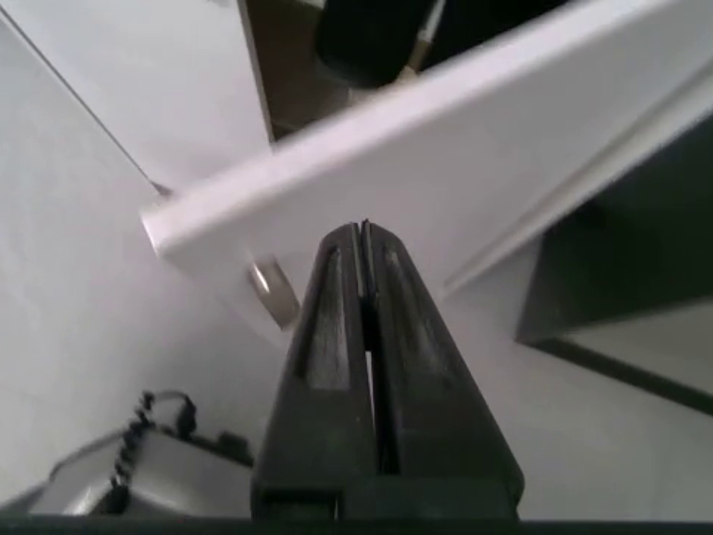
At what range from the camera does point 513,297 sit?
3.192ft

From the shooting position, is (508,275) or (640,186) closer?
(640,186)

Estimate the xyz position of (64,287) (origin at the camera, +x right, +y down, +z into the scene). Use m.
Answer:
(-0.560, 0.038, 0.888)

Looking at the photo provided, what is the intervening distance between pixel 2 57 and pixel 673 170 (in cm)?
127.2

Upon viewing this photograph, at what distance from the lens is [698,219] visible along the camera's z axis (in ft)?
1.751

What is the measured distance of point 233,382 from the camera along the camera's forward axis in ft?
2.834

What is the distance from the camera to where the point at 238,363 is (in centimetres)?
86.8

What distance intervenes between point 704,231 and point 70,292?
0.980 meters

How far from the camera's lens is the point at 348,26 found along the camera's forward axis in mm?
376

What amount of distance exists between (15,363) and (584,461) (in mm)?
1063

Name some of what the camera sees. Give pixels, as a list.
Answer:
- half-open cabinet door (477,141)

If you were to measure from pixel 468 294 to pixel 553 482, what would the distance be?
1.181 ft

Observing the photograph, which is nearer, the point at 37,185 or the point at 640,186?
the point at 640,186

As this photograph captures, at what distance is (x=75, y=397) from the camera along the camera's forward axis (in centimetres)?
86.7

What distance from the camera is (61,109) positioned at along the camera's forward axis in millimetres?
985

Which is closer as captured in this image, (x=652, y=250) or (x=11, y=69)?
(x=652, y=250)

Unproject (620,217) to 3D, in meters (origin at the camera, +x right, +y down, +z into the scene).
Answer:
(0.371, -0.071, 0.707)

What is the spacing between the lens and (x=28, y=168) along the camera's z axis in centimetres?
94.9
